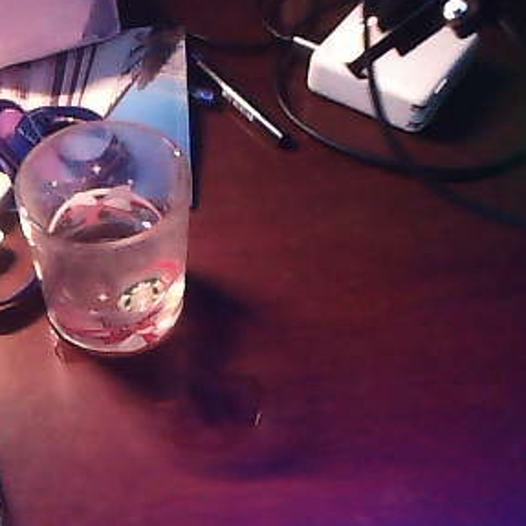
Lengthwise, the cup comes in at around 112mm.
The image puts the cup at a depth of 378mm.
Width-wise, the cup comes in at 70mm.
